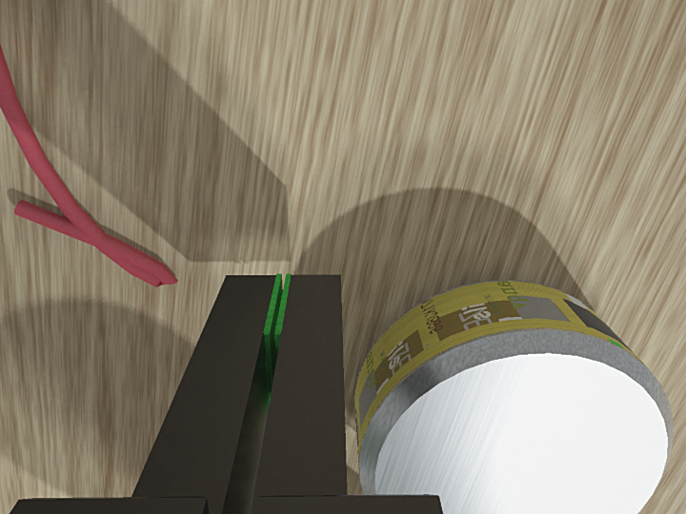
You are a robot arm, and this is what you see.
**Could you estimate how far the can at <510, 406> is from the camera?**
Around 123 millimetres.

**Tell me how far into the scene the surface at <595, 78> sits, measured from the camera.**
Around 126 millimetres.

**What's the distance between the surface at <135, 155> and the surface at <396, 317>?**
Around 87 millimetres.

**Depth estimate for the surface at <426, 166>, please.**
Around 134 millimetres.

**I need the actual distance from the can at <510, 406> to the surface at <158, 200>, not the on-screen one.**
Around 106 millimetres.

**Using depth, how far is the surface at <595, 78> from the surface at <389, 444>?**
Around 107 millimetres.

